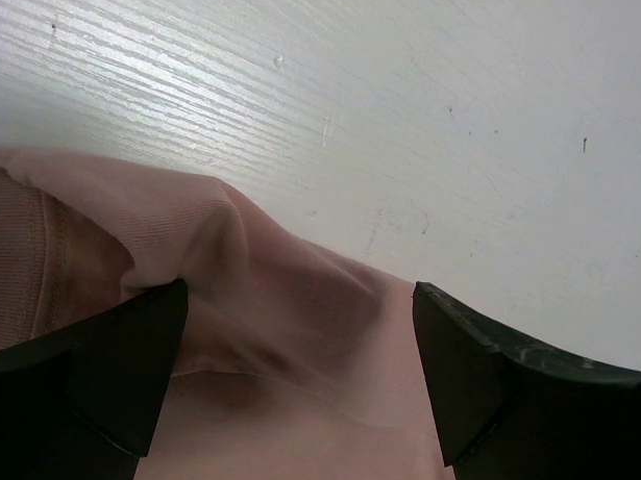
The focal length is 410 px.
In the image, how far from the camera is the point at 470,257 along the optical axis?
23.6cm

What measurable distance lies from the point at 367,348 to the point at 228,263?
8.5 centimetres

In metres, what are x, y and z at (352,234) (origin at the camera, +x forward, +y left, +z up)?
(0.189, -0.015, 0.002)

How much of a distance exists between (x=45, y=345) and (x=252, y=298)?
0.078m

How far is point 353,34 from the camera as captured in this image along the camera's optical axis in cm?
16.4

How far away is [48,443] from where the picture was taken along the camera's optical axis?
7.3 cm

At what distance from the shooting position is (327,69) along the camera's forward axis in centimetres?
16.2

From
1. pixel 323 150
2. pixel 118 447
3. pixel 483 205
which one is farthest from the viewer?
pixel 483 205

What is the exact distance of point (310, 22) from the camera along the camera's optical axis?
0.153 meters

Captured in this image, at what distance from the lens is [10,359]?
0.076 meters

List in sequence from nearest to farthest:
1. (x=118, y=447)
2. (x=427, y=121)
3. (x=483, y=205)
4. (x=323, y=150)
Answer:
(x=118, y=447), (x=323, y=150), (x=427, y=121), (x=483, y=205)

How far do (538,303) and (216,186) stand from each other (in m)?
0.245

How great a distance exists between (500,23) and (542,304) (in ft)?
0.620

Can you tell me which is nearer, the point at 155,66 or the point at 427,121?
the point at 155,66

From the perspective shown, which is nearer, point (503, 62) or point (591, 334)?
point (503, 62)

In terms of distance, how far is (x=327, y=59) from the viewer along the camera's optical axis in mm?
161

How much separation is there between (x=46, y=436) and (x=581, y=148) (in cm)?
30.6

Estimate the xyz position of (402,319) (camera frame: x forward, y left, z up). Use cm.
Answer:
(20.7, -4.1, -4.0)

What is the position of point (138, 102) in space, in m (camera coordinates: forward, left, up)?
(0.131, 0.059, 0.045)

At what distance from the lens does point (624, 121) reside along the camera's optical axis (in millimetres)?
283

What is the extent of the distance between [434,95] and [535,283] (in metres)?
0.160

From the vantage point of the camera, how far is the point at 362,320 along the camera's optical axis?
189 mm
